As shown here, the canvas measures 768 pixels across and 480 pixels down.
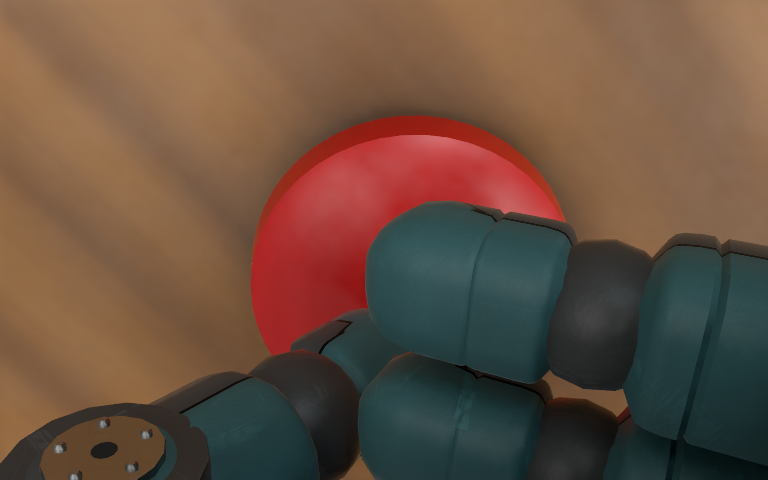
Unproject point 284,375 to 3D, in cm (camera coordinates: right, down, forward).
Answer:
(-1.9, 2.6, 14.1)

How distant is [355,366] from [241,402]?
0.028 m

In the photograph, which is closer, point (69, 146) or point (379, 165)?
point (379, 165)

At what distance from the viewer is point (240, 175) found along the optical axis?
0.216 meters

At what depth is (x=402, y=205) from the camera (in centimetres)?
18.8

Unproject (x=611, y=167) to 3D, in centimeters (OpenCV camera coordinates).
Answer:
(6.8, -2.2, 21.5)

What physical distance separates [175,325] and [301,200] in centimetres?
7.4

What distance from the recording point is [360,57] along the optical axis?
20.3cm

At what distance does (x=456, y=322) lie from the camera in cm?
10.6

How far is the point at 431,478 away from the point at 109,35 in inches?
5.97

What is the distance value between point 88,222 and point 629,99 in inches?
6.50

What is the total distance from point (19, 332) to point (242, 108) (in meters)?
0.107

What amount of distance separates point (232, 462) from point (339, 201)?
84 millimetres

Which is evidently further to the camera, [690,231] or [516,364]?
[690,231]

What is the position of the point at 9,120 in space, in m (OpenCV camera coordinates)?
(-0.108, -0.035, 0.210)

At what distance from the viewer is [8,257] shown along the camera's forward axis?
22.6 cm

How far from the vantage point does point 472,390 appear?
11.9cm

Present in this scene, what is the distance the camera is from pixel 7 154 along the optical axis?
21.3 centimetres

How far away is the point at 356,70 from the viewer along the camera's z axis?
20.4 centimetres

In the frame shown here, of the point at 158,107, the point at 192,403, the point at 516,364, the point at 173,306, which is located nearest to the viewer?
the point at 516,364

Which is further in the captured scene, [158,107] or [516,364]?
[158,107]

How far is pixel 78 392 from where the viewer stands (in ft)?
0.802

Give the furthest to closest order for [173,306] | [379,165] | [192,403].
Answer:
[173,306] → [379,165] → [192,403]
